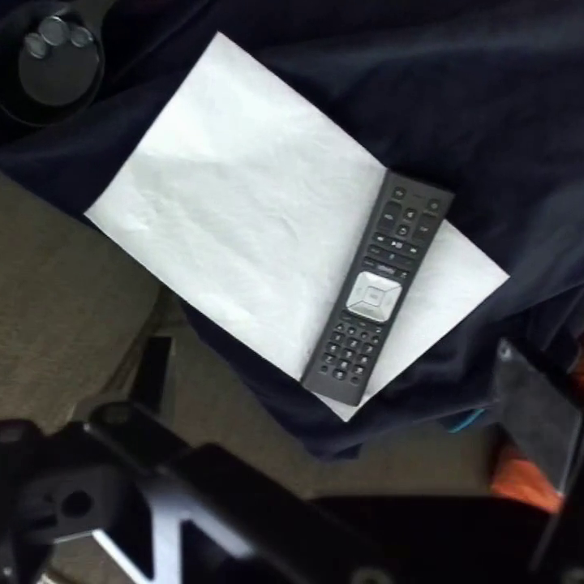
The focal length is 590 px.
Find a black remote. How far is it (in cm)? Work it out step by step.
Pixel: (412, 203)
Edges: (332, 398), (420, 182)
Size in pixels = sqrt((420 - 332)^2 + (398 - 182)^2) = 233 px
True size ≈ 18.1 cm
Distance = focal length * true size / size in pixels = 590 * 18.1 / 233 = 45.8 cm
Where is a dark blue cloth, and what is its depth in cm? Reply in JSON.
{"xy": [549, 104], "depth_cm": 42.0}
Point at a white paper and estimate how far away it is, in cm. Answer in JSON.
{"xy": [235, 203], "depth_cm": 46.0}
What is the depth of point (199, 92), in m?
0.435
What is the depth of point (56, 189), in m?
0.485
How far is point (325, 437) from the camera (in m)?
0.522
